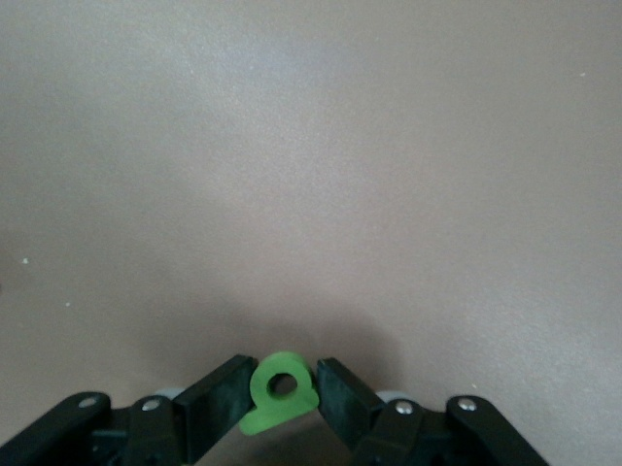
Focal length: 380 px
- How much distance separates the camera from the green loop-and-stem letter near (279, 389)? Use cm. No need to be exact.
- About 15 cm.
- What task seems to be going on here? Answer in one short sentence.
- The gripper seems to be picking up or moving a small green piece.
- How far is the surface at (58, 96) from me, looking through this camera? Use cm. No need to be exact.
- About 15 cm.
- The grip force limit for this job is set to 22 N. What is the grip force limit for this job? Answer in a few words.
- 22 N
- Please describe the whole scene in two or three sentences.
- Two black gripper fingers reach in from the bottom edge and pinch a bright green piece with a round hole in it. Behind them is a plain, greyish-beige surface with a few tiny pale specks and a soft shadow. Nothing else is lying on the surface.
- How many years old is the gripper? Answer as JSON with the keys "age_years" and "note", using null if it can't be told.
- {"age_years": null, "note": "The photo can't show how old the gripper is."}
